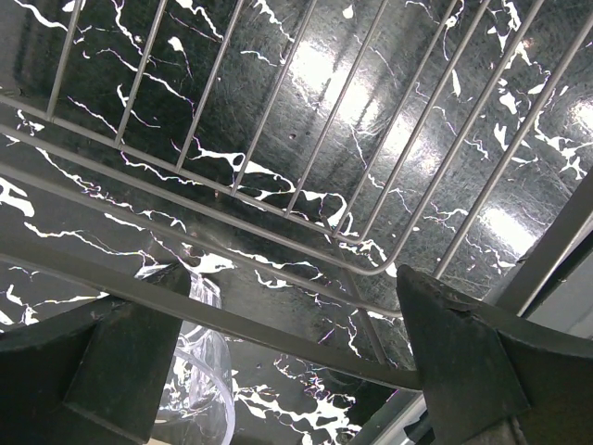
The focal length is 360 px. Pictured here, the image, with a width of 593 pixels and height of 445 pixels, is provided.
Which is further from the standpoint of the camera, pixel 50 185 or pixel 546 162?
pixel 546 162

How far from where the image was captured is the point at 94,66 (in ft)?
0.590

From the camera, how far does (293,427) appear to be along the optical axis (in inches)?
10.94

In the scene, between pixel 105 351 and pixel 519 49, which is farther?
pixel 519 49

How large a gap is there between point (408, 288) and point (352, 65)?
127 millimetres

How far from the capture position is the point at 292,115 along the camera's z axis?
20.1cm

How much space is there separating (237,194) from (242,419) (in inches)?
6.81

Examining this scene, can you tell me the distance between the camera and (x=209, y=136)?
0.652ft

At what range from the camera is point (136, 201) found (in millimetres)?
205

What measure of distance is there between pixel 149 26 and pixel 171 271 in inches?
4.99

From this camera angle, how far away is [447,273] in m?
0.250

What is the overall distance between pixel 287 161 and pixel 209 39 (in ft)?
0.245

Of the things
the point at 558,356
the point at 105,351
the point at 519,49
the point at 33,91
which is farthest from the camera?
the point at 519,49

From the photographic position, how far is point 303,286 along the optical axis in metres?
0.236

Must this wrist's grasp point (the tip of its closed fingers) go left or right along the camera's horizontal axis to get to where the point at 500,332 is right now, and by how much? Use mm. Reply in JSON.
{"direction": "right", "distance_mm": 47}

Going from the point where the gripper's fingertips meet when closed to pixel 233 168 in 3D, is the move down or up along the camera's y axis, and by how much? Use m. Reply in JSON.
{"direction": "up", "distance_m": 0.052}

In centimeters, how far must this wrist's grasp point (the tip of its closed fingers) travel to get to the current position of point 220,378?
5.5

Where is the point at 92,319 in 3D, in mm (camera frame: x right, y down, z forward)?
(-49, 22, 86)

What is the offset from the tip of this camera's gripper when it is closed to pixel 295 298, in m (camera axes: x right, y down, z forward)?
(0.000, 0.028, 0.090)

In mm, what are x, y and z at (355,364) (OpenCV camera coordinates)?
(18, 44, 113)

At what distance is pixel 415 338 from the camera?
0.417 ft

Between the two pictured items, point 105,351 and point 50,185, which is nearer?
point 105,351

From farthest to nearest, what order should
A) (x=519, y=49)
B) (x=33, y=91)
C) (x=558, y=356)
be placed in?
(x=519, y=49), (x=33, y=91), (x=558, y=356)

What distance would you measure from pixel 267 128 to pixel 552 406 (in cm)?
17.5

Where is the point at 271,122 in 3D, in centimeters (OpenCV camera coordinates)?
(-1.4, -5.7, 20.1)

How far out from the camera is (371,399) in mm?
279

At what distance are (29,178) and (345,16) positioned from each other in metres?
0.189
